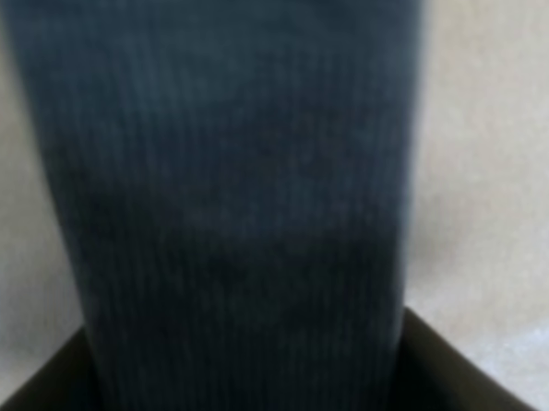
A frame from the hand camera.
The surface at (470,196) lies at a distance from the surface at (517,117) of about 0.018 m.
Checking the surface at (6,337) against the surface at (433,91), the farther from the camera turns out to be the surface at (6,337).
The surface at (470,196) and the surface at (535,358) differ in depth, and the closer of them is the surface at (470,196).
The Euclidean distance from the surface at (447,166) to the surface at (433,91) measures 0.016 m.
